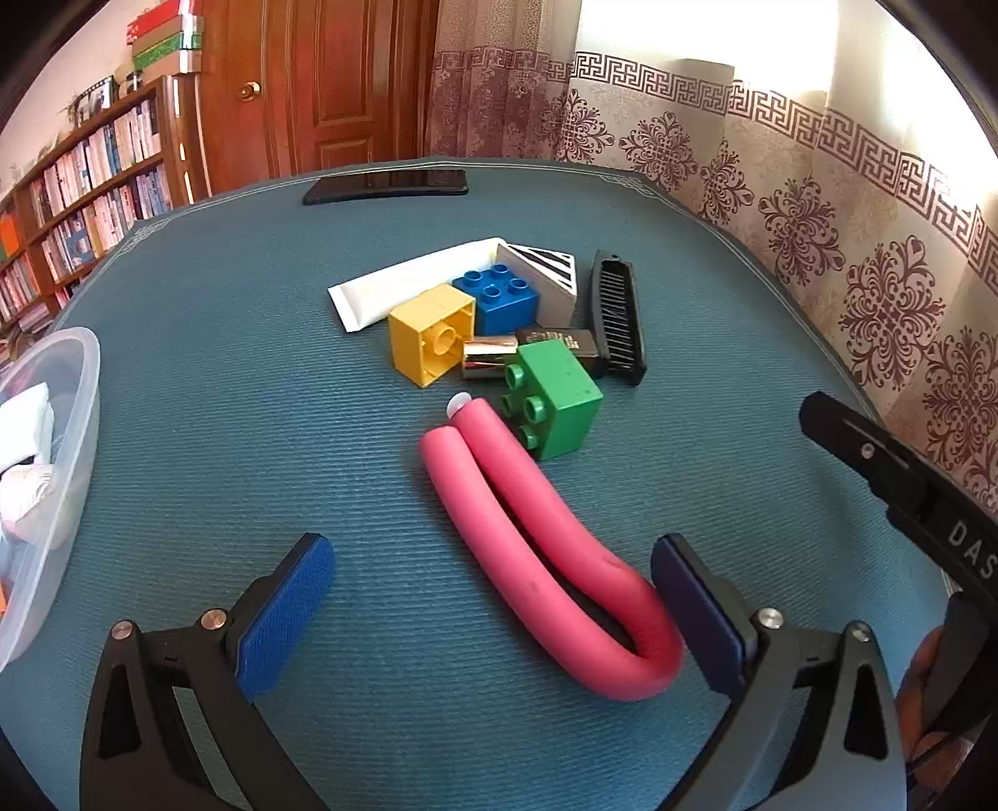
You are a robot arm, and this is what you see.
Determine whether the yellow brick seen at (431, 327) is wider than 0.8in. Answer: Yep
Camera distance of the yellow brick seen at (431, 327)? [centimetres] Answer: 14.5
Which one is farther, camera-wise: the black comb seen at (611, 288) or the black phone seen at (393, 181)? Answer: black phone
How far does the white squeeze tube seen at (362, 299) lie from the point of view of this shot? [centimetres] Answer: 18.0
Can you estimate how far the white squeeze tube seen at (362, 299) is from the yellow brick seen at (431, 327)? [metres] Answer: 0.061
